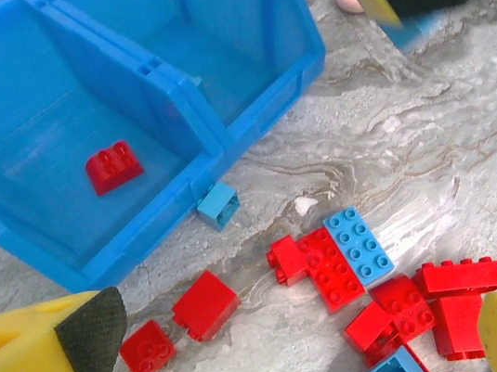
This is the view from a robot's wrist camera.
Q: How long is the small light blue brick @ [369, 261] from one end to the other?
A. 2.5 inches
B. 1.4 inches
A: A
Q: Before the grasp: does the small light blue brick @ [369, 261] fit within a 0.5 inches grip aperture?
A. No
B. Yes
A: A
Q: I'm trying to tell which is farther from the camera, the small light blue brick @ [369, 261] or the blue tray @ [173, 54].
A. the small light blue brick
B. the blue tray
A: B
